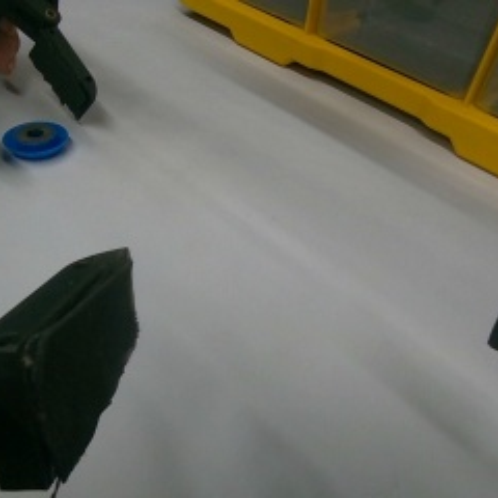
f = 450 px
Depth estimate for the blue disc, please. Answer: ~21.7 cm
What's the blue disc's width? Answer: ~2.9 cm
